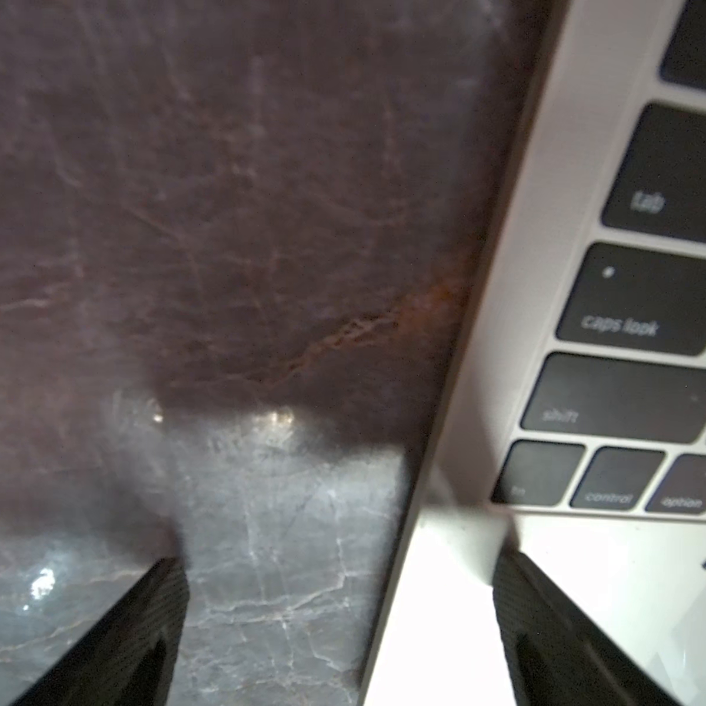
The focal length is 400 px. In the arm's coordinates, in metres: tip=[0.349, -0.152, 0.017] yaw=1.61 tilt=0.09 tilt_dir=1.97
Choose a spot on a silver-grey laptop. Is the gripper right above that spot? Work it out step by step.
Silver-grey laptop: at (672, 430)
Going straight down, the gripper lands at: (339, 550)
Offset right in the picture ≈ 0.068 m
Offset up in the picture ≈ 0.036 m
Picture right, in the arm's axes = (cos(yaw), sin(yaw)) = (cos(1.61), sin(1.61)) = (-0.039, 0.999)
Picture up, in the arm's axes = (-sin(yaw), cos(yaw)) = (-0.999, -0.039)
Move = offset right * picture right + offset up * picture up = 0.068 * (-0.039, 0.999) + 0.036 * (-0.999, -0.039) = (-0.039, 0.067) m
Target = tip + move = (0.349, -0.152) + (-0.039, 0.067) = (0.310, -0.085) m
Distance to move = sqrt((-0.039)^2 + 0.067^2) = 0.078 m
Lined up (within 0.02 m)? 0.078 >= 0.02, so no
